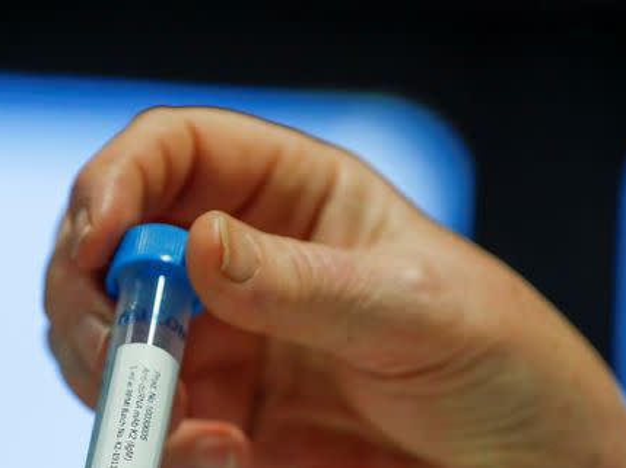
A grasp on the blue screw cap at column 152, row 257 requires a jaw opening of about 0.022 m.
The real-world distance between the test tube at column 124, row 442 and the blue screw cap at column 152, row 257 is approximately 0.059 m.
